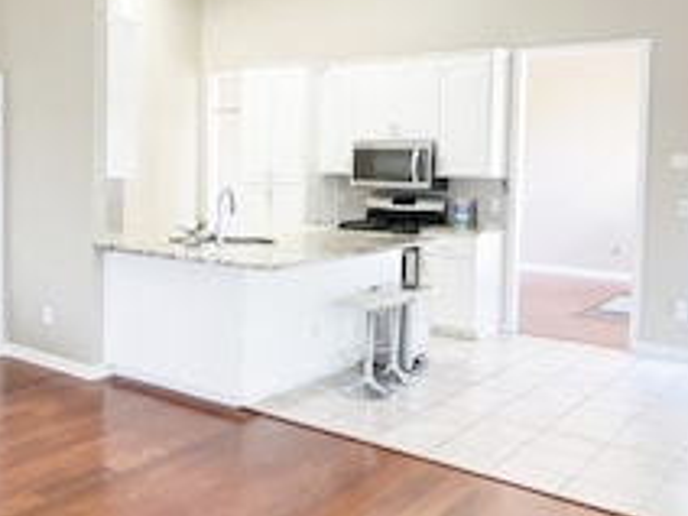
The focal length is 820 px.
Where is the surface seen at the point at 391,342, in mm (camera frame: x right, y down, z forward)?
(240, 557, 5924)

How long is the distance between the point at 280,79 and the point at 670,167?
133 inches

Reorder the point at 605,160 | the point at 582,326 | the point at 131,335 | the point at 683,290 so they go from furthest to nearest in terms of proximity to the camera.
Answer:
1. the point at 605,160
2. the point at 582,326
3. the point at 683,290
4. the point at 131,335

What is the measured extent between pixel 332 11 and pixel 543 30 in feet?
6.26

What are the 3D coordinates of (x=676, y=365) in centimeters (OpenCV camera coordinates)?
(224, 73, 689)

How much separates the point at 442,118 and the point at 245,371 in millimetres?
3453

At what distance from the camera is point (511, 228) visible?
7.57 metres

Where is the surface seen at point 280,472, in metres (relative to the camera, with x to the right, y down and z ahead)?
(-0.35, 1.03, 4.12)

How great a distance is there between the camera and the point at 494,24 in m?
7.24

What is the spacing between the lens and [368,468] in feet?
14.0

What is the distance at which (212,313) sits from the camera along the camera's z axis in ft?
16.3

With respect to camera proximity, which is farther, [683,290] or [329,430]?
[683,290]

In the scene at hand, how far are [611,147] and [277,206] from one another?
462 cm

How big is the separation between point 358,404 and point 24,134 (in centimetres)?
289

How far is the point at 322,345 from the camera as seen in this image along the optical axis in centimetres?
565

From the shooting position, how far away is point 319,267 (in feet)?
18.2

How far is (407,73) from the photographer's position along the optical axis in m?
7.57

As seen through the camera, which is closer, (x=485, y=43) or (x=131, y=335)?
(x=131, y=335)

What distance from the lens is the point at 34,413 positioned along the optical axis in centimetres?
455

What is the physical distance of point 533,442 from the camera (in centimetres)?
488

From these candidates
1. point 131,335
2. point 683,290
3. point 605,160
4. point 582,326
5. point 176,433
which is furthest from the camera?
point 605,160

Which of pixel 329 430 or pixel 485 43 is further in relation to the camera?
pixel 485 43

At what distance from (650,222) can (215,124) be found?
4.22m
